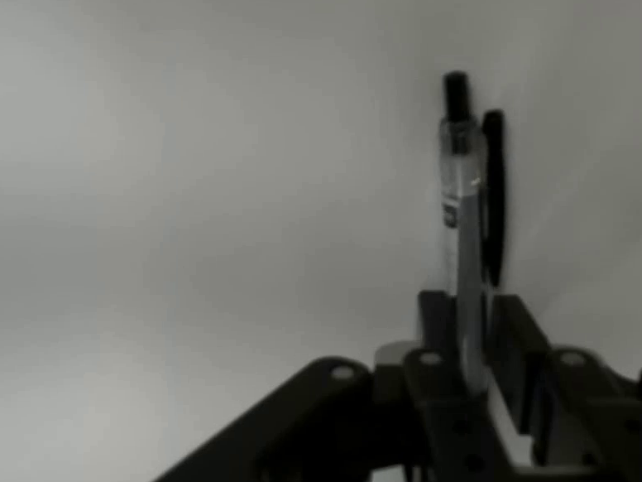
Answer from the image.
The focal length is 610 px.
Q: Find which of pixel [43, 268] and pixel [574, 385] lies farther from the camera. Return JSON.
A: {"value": "pixel [43, 268]"}
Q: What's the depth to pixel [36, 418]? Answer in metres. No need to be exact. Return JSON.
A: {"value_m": 0.19}
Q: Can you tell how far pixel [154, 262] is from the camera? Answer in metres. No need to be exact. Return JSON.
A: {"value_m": 0.17}
